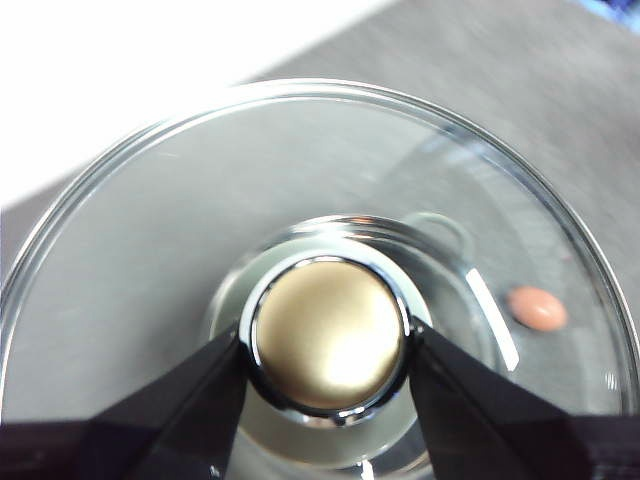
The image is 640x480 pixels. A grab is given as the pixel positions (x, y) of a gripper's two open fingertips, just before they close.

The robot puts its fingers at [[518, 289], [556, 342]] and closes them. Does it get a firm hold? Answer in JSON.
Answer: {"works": true}

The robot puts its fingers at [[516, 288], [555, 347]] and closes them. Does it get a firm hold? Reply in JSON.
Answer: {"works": true}

